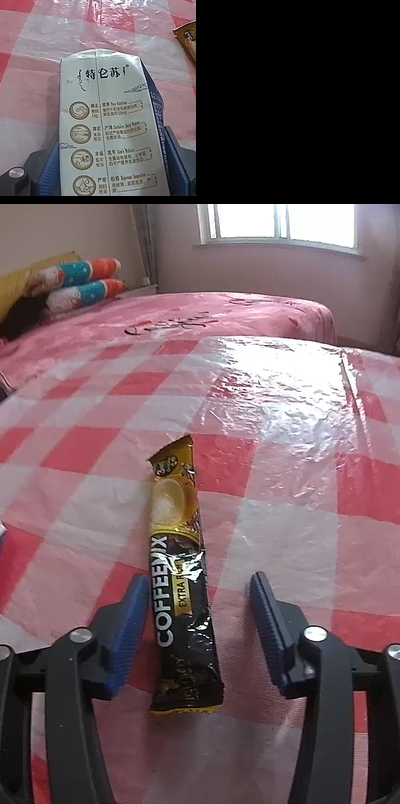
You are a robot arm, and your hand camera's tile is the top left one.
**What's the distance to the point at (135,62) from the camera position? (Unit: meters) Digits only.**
0.131

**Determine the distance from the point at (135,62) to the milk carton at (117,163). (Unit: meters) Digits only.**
0.066

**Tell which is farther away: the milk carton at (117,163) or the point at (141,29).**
point at (141,29)

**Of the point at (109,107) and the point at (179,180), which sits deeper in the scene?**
point at (109,107)

